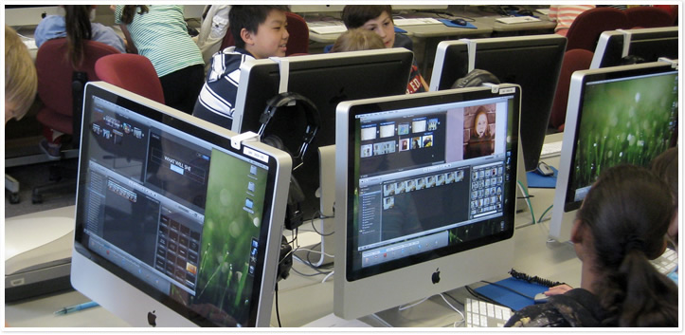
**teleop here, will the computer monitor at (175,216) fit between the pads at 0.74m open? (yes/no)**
Yes.

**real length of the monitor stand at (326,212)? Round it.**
0.3m.

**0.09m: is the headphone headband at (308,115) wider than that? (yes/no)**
Yes.

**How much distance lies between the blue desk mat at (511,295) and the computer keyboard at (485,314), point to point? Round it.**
0.2m.

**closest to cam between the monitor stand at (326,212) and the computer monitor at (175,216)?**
The computer monitor.

